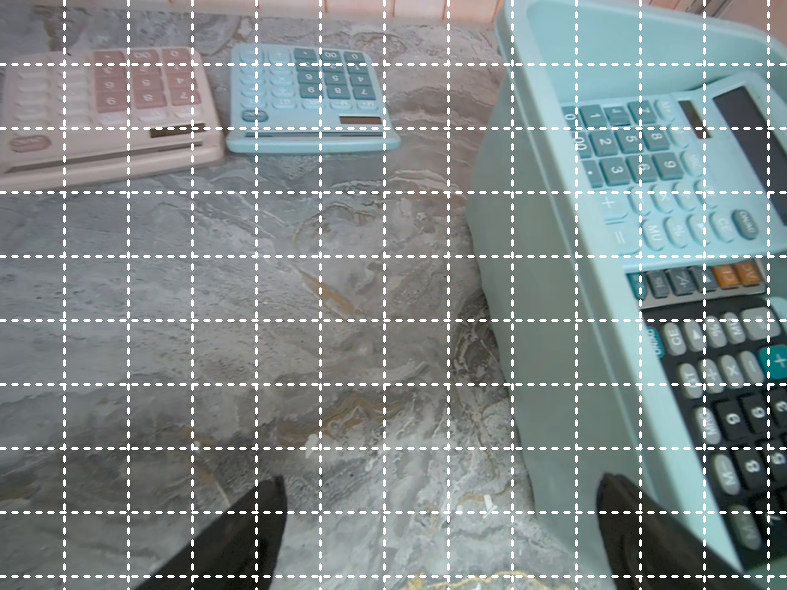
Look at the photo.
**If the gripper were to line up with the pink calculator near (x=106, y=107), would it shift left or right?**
The pink calculator near (x=106, y=107)? left.

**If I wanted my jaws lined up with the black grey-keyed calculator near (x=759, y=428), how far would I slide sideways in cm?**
15.9 cm right, approximately.

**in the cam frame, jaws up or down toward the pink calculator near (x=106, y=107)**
Head up to aim at the pink calculator near (x=106, y=107).

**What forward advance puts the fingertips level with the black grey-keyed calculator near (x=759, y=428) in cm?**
Around 5.8 cm forward.

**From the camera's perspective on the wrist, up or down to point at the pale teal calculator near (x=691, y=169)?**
Up, in the camera frame.

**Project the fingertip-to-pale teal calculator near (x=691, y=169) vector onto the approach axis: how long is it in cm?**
Roughly 13.8 cm.

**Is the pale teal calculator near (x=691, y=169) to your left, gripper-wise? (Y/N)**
N

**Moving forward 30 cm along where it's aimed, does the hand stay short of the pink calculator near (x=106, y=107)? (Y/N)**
N

